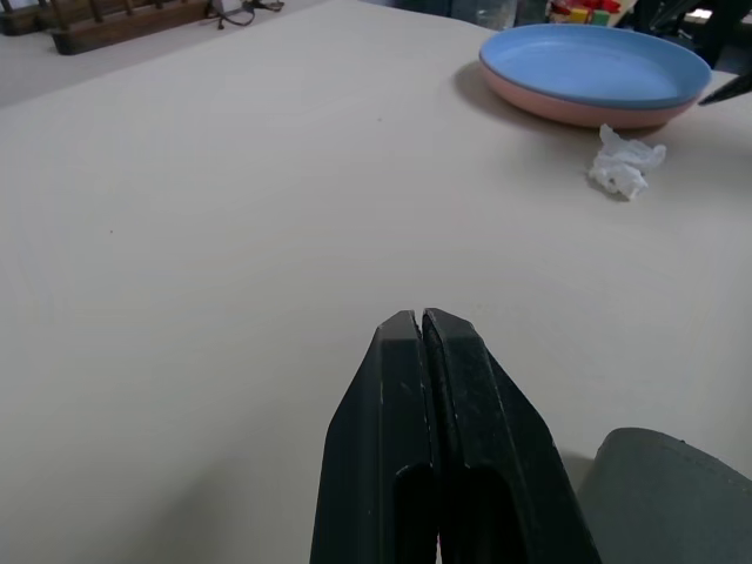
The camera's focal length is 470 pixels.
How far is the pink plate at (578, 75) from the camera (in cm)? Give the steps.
True span ≈ 16.7 cm
Endpoints: (483, 68), (707, 85)
Span in the image = √((707 - 483)² + (85 - 68)²) = 225 px
Distance from the camera = focal length × true span / span in the image = 470 × 16.7 / 225 = 34.9 cm
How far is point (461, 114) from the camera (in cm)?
37.0
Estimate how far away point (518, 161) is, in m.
0.321
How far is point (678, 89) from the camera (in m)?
0.384
